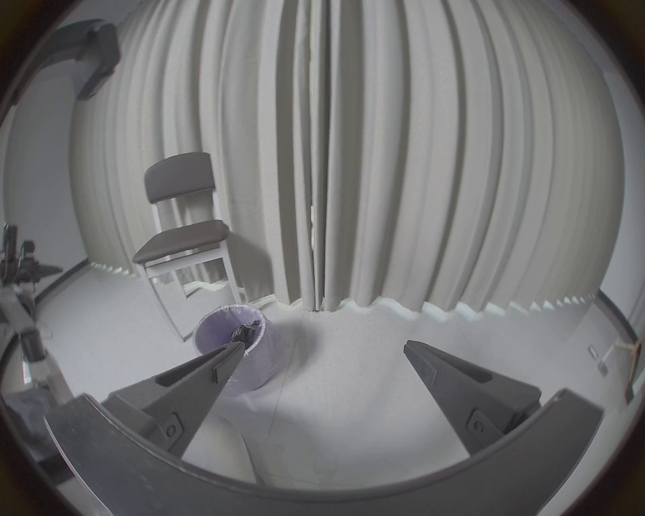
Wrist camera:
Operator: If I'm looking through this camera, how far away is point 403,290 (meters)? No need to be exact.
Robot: about 0.80 meters
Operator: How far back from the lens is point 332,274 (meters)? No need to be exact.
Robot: about 0.73 meters
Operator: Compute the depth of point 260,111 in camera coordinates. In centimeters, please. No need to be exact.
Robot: about 52 centimeters
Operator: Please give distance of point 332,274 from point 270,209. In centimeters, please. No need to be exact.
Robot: about 37 centimeters
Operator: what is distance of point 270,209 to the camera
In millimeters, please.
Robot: about 681 millimeters
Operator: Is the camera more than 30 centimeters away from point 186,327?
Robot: yep
